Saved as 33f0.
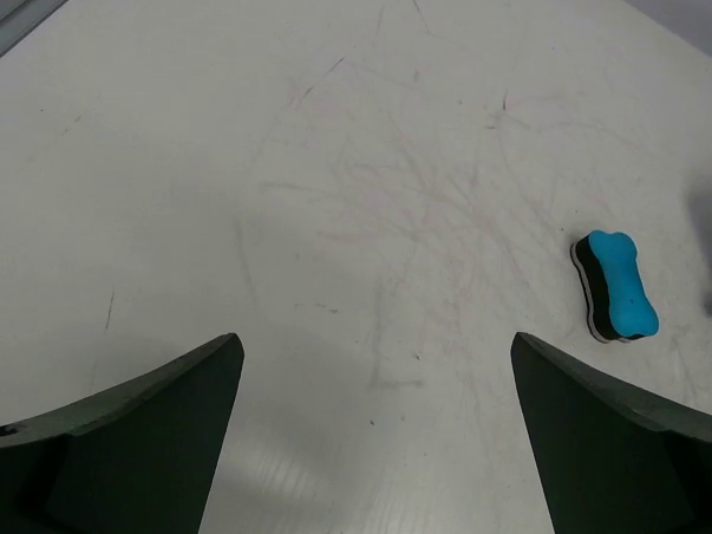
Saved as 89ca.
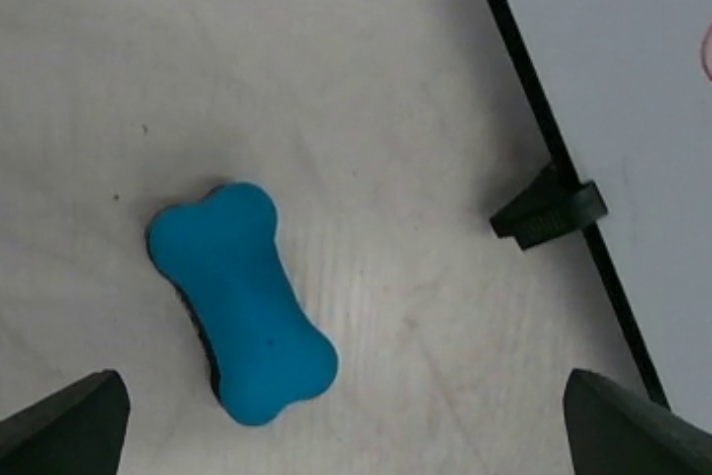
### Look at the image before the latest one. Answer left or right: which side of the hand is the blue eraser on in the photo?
right

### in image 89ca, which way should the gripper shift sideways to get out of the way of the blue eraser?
right

